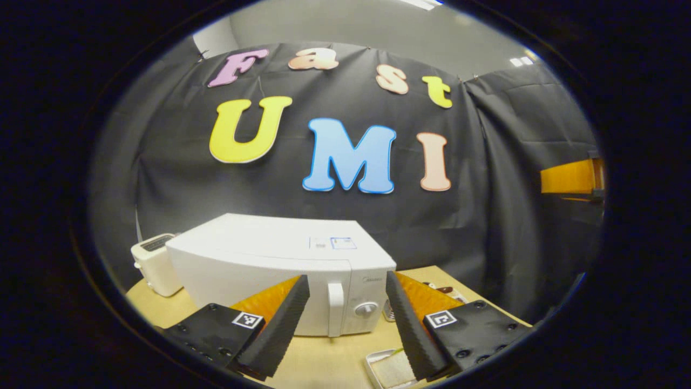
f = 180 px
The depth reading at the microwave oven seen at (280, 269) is 21.6 centimetres.
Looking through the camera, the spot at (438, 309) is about 7.4 centimetres away.
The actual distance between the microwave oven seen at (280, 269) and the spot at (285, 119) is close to 61.5 centimetres.
